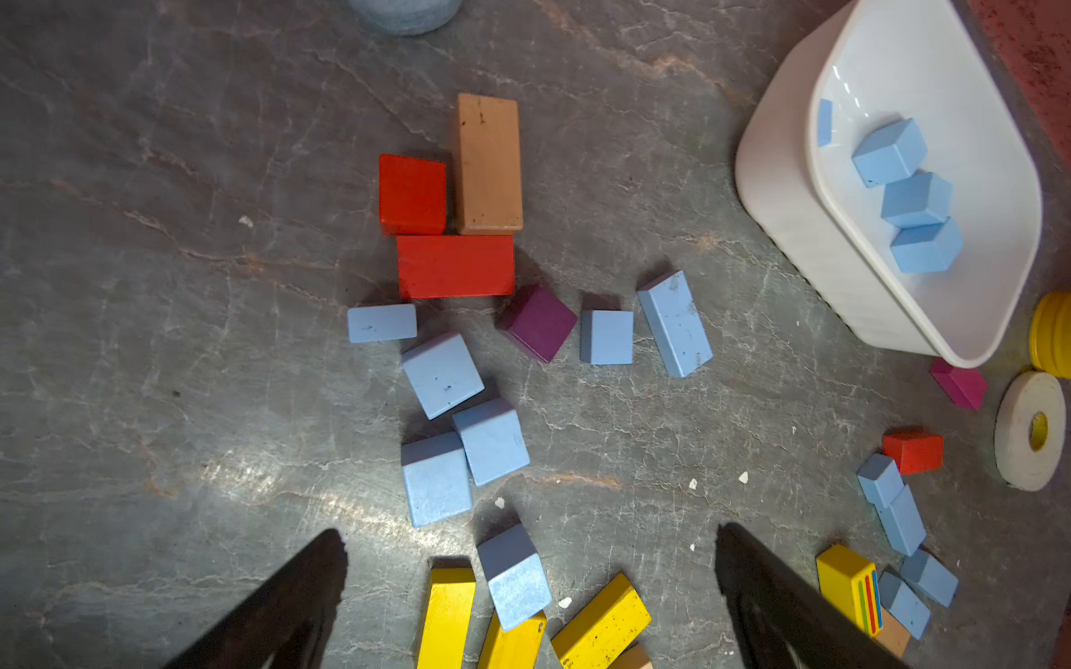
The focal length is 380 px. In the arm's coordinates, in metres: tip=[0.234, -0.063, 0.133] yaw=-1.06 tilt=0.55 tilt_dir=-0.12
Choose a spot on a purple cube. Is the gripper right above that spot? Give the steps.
Purple cube: at (539, 321)
Where the gripper would land: (465, 436)
Offset right in the image ≈ 0.038 m
Offset up in the image ≈ 0.052 m
Image right, in the arm's axes = (cos(yaw), sin(yaw)) = (cos(-1.06), sin(-1.06)) = (0.489, -0.872)
Image up, in the arm's axes = (-sin(yaw), cos(yaw)) = (0.872, 0.489)
Move = offset right × image right + offset up × image up = 0.038 × (0.489, -0.872) + 0.052 × (0.872, 0.489) = (0.064, -0.008) m
Goal = tip + move = (0.234, -0.063) + (0.064, -0.008) = (0.298, -0.071) m
Length of the move = √(0.064² + (-0.008)²) = 0.064 m
Lined up (within 0.02 m)? 0.064 ≥ 0.02, so no
